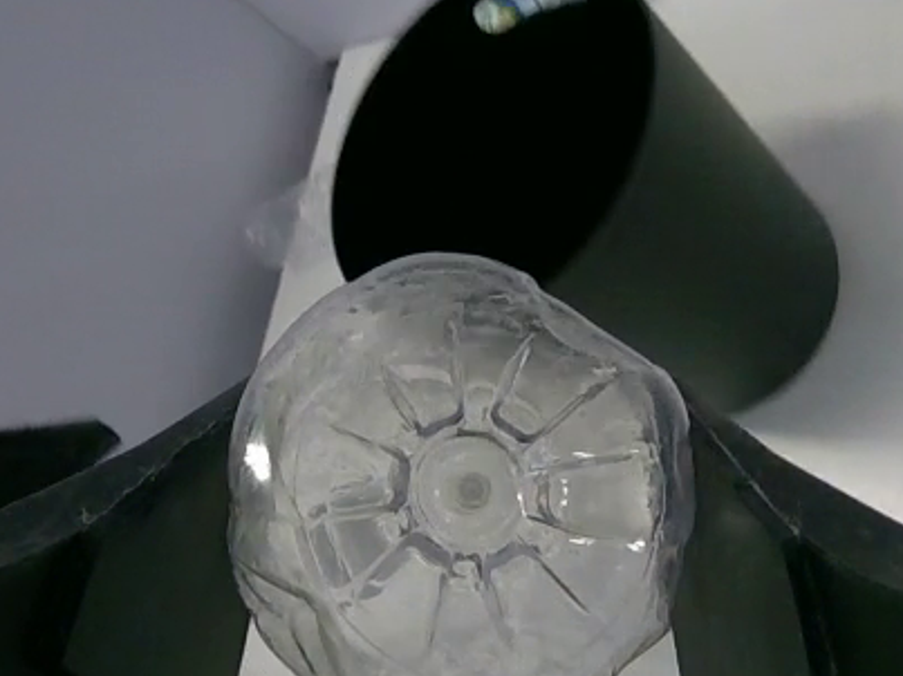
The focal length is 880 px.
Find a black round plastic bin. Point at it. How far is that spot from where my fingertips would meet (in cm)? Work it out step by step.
Where the fingertips would meet: pixel (464, 399), depth ≈ 14.9 cm
Black round plastic bin: pixel (536, 130), depth ≈ 52.8 cm
Ahead = object depth − fingertip depth = 52.8 − 14.9 = 37.9 cm
Right of the fingertips ≈ 2.8 cm
Down from the fingertips ≈ -11.2 cm
Total distance = √(ahead² + right² + down²) = √(37.9² + 2.8² + (-11.2)²) = 39.6 cm
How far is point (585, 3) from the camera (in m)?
0.440
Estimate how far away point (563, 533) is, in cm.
12.4
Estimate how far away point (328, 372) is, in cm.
13.3
